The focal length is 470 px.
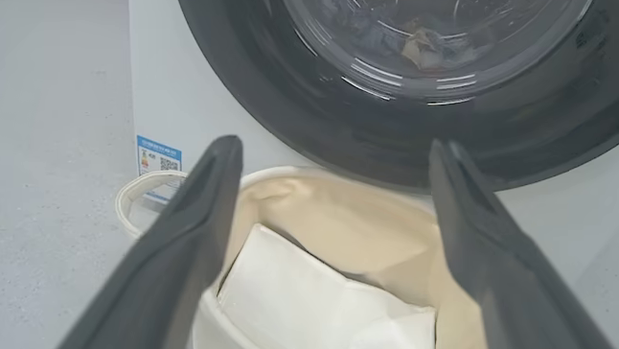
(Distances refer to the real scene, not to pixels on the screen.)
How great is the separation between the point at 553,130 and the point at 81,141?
76.1 cm

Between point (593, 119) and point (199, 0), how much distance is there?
1.243 ft

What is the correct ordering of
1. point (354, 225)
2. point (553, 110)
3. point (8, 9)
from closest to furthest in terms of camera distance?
point (553, 110) → point (354, 225) → point (8, 9)

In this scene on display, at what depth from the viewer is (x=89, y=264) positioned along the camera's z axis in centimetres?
67.9

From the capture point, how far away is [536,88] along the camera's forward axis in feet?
1.353

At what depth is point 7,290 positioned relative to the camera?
0.638 meters

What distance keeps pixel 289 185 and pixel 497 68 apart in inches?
10.49

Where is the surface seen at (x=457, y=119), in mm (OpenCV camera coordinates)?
(146, -53, 457)

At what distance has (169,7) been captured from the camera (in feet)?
1.636

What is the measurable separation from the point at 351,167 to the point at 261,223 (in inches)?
5.84

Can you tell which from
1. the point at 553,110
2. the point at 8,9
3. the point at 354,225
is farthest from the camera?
the point at 8,9

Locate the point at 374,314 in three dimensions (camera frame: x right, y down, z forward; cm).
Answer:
(7.7, 16.6, 58.8)

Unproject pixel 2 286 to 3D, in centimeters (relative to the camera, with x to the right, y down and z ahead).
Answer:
(-38.3, 13.7, 64.2)

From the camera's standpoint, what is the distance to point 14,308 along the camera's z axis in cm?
62.3

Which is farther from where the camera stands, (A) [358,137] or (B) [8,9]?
(B) [8,9]

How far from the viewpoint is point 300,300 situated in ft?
1.878

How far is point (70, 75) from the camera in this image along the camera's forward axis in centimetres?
98.5

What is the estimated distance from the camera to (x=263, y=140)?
0.580 metres

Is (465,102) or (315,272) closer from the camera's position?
(465,102)

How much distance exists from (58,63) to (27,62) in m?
0.059

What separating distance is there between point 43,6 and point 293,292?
1034mm

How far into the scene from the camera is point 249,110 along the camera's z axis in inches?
20.03
